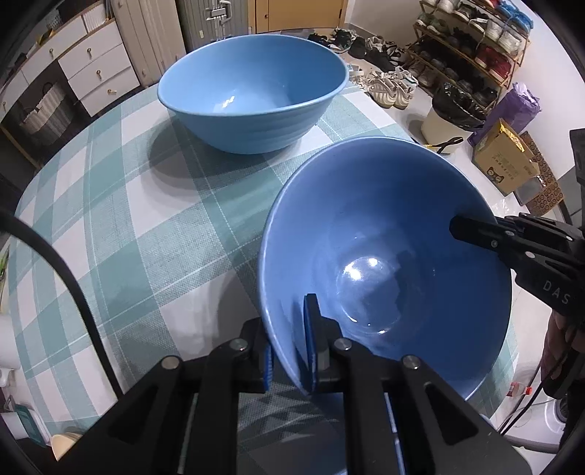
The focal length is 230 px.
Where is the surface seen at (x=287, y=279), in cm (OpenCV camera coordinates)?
(-0.1, 1.9, 11.6)

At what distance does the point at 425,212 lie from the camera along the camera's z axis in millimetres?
155

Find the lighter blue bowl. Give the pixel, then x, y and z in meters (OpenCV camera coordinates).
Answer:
(256, 95), at (-0.041, -0.179, 0.229)

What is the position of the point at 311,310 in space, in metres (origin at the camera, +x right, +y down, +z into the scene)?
(0.010, 0.032, 0.100)

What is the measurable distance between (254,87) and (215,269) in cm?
21.6

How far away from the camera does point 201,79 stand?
0.595 ft

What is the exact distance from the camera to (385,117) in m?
0.256

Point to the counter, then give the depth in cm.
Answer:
(121, 219), 18.9 cm

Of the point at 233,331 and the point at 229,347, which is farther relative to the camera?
the point at 233,331

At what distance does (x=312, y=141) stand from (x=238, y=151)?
8.9cm

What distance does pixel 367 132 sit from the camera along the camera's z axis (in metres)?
0.241

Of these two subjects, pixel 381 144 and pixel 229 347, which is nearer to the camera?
pixel 229 347

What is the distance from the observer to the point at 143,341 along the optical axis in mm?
154

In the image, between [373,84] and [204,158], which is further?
[373,84]

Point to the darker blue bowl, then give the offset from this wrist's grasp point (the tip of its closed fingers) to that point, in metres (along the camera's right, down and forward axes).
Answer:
[384, 263], offset (0.077, -0.018, 0.041)

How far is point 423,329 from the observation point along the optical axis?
147 mm

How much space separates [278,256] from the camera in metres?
0.106

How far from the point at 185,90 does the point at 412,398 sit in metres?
0.272

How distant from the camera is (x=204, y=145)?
8.73 inches

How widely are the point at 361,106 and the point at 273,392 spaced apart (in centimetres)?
34.6
